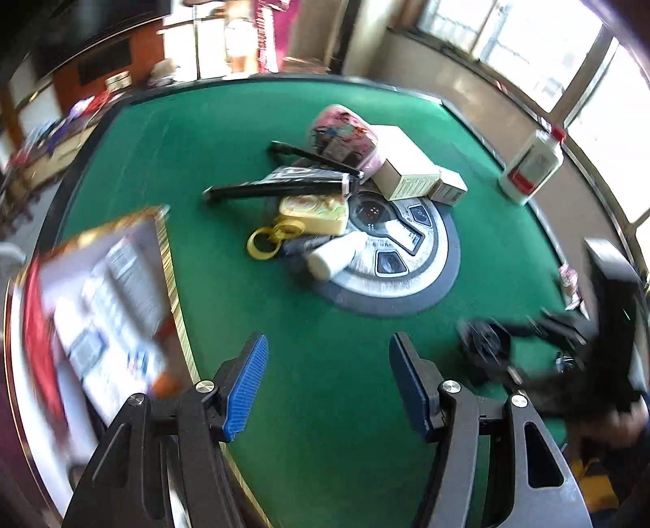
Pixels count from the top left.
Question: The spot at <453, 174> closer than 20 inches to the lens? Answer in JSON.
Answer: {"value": true}

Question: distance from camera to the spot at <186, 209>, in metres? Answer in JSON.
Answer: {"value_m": 0.225}

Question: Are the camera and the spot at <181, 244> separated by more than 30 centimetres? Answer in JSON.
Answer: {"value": false}

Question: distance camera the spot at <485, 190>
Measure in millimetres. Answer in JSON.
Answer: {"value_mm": 353}

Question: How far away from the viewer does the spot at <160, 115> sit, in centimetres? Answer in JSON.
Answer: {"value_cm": 29.5}

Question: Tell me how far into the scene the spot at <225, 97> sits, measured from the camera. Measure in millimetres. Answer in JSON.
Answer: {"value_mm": 340}

